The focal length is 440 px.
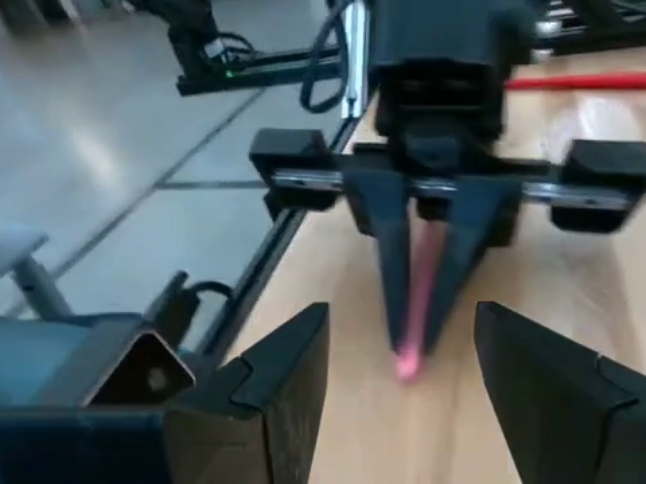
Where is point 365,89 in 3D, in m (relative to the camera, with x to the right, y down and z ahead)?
(0.042, -0.149, 0.424)

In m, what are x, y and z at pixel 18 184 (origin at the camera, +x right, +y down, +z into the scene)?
(-1.784, -0.336, 2.697)

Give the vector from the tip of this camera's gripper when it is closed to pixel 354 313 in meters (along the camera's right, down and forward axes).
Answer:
(-0.003, 0.018, 0.116)

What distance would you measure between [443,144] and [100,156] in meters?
3.007

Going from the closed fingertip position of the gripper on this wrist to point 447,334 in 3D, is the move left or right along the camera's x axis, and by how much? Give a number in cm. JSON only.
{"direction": "right", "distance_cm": 3.9}

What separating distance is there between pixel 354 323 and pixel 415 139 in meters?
0.095

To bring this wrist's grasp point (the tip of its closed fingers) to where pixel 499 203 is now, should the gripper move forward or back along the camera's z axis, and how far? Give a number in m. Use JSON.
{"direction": "forward", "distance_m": 0.080}

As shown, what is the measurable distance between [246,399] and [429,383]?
0.138 meters

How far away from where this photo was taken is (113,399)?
0.164 meters

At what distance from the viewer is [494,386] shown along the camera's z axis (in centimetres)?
9.1

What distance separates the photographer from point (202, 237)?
181.0cm

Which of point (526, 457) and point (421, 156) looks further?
point (421, 156)

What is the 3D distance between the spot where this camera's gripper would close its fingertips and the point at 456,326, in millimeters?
105

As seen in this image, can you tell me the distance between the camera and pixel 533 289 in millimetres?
205

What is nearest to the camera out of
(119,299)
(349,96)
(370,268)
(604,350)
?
(604,350)

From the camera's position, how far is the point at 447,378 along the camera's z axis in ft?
0.595

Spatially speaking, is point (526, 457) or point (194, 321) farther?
point (194, 321)

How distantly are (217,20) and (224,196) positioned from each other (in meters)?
1.456

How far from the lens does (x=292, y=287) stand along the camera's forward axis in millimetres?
251

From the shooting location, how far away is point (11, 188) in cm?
266.7

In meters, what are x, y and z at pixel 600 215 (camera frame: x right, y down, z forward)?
(0.133, -0.013, 0.197)

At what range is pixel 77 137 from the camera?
121.67 inches

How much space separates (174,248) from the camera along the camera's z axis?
180.7 centimetres

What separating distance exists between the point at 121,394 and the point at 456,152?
0.173 metres

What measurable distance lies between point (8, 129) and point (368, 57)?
12.732 ft

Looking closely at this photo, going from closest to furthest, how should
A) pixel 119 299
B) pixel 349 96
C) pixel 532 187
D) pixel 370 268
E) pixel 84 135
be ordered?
1. pixel 532 187
2. pixel 370 268
3. pixel 349 96
4. pixel 119 299
5. pixel 84 135
